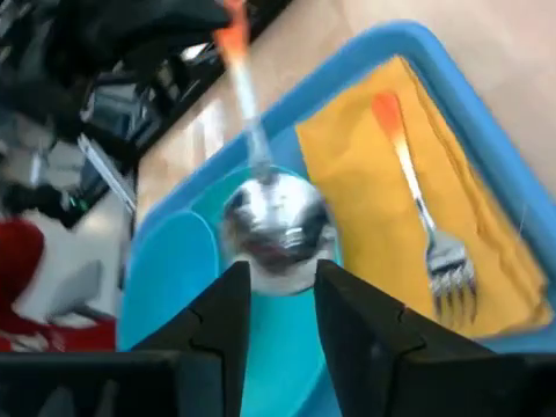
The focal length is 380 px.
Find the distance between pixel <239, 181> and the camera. approx. 38.8 centimetres
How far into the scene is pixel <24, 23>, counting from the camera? approx. 24.1 centimetres
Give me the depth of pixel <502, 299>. approx. 21.0 centimetres
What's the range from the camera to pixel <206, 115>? approx. 55.4 centimetres
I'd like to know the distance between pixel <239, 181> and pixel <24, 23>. approx. 22.1 centimetres
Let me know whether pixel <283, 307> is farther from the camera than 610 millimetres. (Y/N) N
